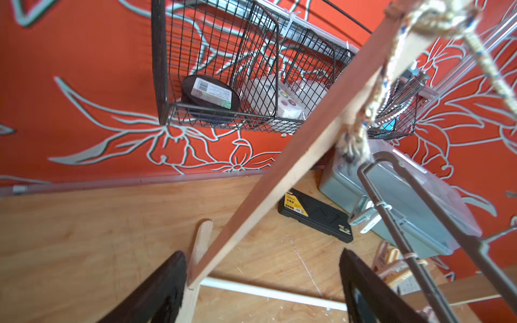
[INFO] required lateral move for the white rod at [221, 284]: left
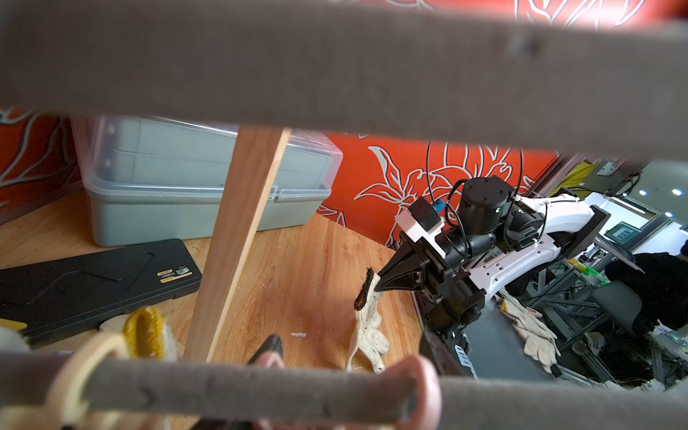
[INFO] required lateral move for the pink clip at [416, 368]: right
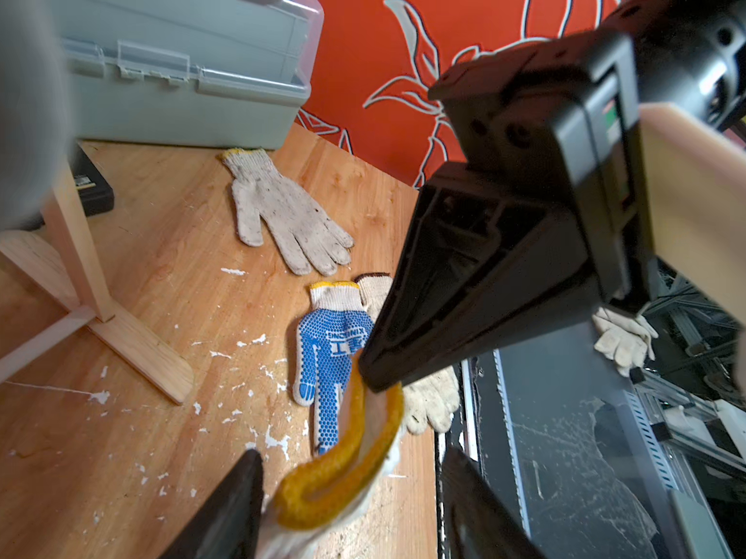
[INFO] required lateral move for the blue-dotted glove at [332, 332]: left
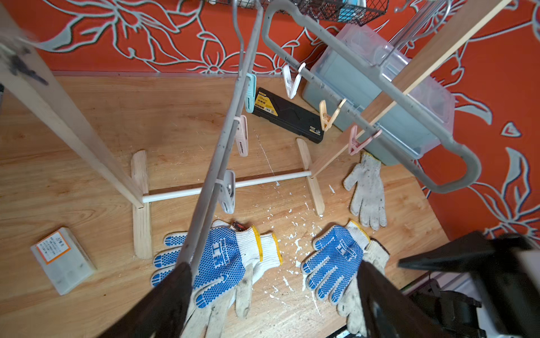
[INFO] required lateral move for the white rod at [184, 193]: left
